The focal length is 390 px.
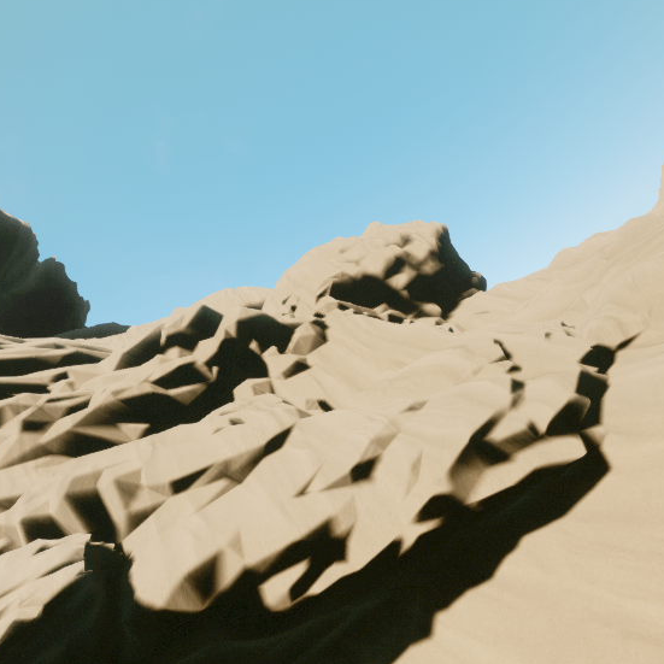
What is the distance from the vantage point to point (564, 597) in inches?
226

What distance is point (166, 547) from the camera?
24.4ft

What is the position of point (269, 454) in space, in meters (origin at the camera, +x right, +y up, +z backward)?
(-1.55, -3.07, -9.44)

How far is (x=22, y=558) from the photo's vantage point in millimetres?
7157

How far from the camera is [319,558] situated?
286 inches

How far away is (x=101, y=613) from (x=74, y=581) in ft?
7.55

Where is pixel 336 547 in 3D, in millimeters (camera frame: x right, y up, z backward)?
(99, -4286, -7448)

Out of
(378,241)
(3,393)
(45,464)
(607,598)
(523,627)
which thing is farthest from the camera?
(378,241)

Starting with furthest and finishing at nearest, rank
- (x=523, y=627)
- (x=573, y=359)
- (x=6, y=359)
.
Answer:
(x=6, y=359), (x=573, y=359), (x=523, y=627)

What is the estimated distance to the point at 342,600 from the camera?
771cm

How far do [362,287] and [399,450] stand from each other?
565 inches

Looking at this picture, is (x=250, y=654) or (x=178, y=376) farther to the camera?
(x=178, y=376)

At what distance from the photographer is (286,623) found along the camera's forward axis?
7004 mm

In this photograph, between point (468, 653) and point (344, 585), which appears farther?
point (344, 585)

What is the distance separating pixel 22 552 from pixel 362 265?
1906cm

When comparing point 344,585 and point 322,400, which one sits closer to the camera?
point 344,585

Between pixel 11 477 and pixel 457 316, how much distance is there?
19.6 meters

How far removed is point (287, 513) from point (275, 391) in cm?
724

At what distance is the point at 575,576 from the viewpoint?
589cm

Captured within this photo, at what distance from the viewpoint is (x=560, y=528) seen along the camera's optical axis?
22.2ft

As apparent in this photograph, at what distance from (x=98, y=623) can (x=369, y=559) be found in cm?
544

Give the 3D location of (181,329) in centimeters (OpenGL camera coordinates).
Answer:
(-620, 6, -1596)

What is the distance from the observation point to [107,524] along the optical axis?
903 cm
